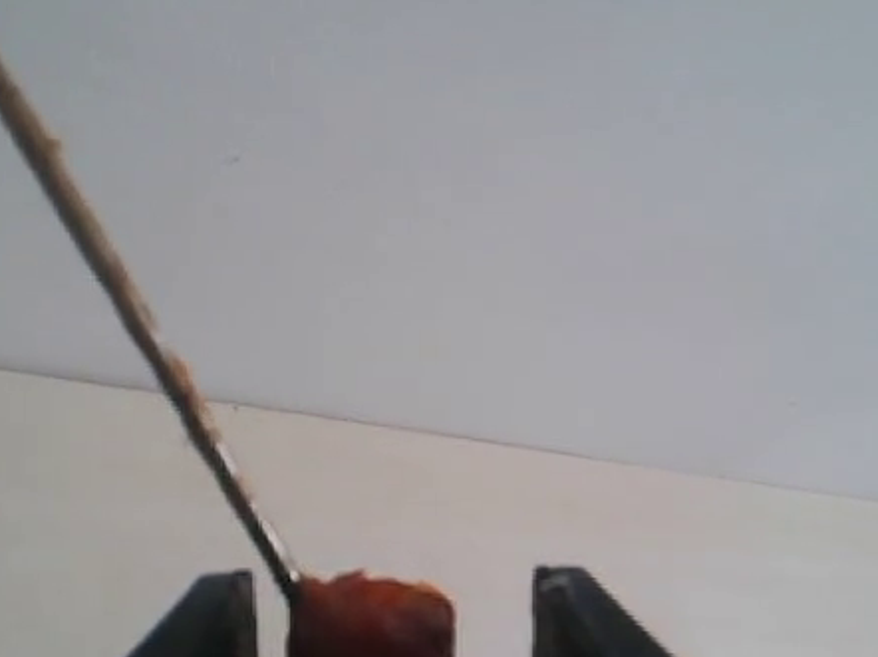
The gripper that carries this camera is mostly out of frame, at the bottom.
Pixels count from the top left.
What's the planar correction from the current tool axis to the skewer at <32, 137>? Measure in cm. Shift 9.5 cm left and 4.0 cm up.
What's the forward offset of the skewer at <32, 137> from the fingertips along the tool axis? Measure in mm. Approximately 168 mm.
